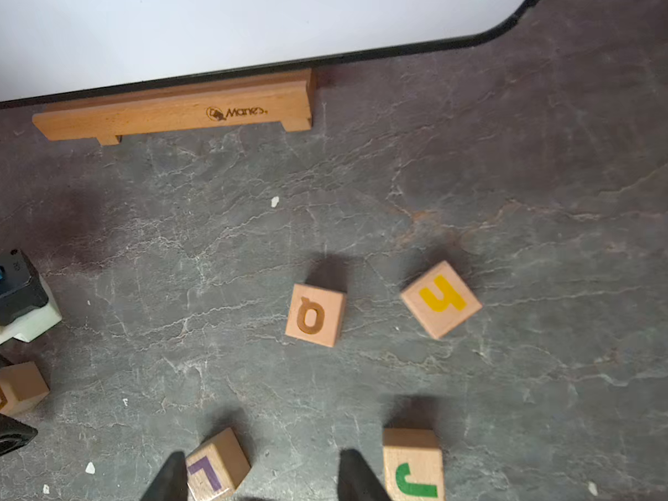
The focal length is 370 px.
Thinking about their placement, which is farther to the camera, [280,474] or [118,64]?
[280,474]

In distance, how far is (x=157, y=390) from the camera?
255 mm

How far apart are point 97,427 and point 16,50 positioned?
0.25m

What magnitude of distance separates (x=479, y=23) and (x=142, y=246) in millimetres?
246

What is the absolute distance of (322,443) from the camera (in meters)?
0.24

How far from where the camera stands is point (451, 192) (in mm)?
248

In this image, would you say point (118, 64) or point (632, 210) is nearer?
point (118, 64)

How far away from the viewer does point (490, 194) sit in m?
0.25

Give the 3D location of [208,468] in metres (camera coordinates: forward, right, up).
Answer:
(0.216, -0.078, -0.127)

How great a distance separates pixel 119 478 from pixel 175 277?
0.15 metres

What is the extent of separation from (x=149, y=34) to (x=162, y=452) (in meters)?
0.26

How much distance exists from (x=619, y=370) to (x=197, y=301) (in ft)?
0.82

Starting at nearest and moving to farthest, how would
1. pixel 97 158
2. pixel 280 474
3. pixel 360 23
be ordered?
pixel 360 23 → pixel 280 474 → pixel 97 158

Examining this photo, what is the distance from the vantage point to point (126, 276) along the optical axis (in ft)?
0.88

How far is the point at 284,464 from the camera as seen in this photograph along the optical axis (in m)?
0.24

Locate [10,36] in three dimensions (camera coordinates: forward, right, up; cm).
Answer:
(19.3, -19.4, 12.1)

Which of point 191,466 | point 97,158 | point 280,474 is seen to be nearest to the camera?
point 191,466

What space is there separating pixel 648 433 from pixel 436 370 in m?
0.10

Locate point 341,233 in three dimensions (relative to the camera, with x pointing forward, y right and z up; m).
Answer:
(0.253, 0.002, 0.010)

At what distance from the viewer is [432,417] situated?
0.24m

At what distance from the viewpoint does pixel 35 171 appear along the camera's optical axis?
0.29 metres

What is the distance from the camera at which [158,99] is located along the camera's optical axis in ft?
0.69
